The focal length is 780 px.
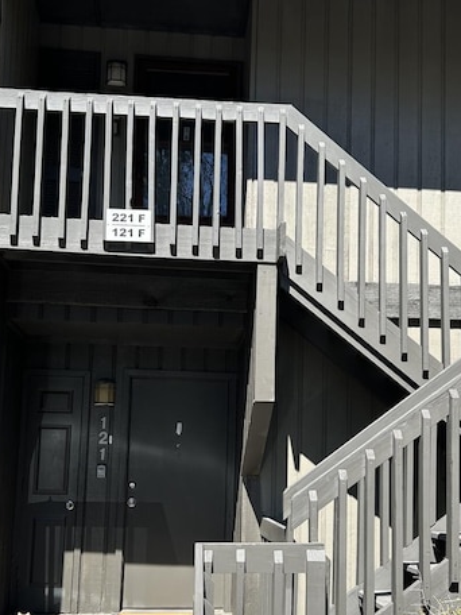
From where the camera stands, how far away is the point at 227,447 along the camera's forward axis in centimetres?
683

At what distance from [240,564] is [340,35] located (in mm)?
4799

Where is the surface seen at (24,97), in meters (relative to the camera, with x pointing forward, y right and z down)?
(5.29, -1.32, -1.34)

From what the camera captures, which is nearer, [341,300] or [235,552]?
[235,552]

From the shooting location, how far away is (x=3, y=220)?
204 inches

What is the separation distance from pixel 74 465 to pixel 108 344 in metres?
1.08

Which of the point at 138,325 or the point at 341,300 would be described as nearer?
the point at 341,300

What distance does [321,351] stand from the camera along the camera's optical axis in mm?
6158

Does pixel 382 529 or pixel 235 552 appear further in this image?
pixel 382 529

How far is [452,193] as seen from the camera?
21.4 feet

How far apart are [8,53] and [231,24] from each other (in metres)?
2.05

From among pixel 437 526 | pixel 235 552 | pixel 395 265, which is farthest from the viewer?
pixel 395 265

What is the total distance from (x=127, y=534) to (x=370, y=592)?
10.7 ft

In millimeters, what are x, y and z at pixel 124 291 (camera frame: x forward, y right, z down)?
(5802, -768, -104)

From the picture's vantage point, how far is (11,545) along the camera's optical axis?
20.9 feet

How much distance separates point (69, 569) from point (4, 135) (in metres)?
3.50

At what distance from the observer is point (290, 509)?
436 cm

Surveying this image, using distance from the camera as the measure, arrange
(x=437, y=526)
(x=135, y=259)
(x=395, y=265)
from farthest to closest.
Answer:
(x=395, y=265)
(x=135, y=259)
(x=437, y=526)

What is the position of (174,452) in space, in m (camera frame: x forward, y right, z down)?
(6.80, -0.49, 1.27)

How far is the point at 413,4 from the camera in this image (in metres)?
6.82

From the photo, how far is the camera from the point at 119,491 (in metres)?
6.66

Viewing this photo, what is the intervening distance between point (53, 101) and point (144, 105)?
0.59 metres

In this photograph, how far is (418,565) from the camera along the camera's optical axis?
4137mm
